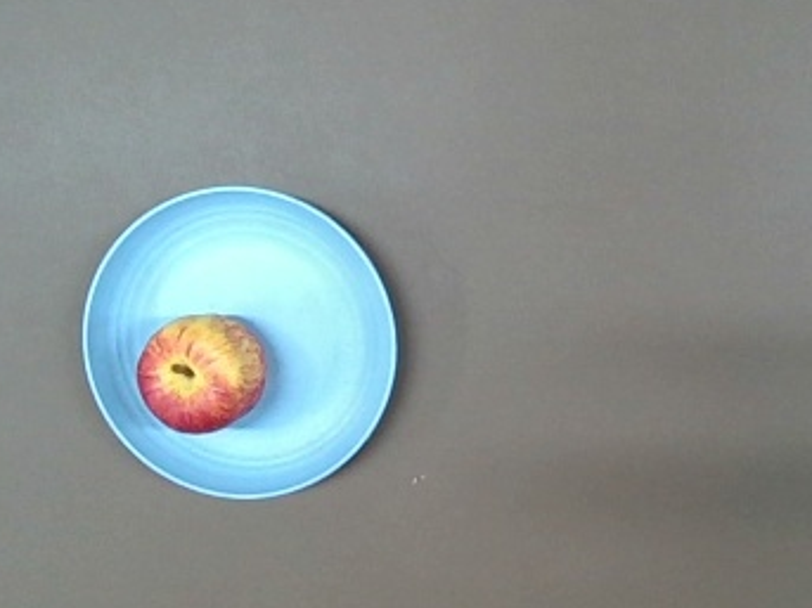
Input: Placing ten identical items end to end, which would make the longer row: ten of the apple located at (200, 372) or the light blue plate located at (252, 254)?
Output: the light blue plate
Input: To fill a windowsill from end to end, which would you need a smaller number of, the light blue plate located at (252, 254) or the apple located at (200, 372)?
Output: the light blue plate
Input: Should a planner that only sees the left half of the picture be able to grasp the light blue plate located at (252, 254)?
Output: yes
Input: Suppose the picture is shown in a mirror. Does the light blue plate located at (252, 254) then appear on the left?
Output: no
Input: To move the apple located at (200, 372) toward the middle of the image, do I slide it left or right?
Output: right
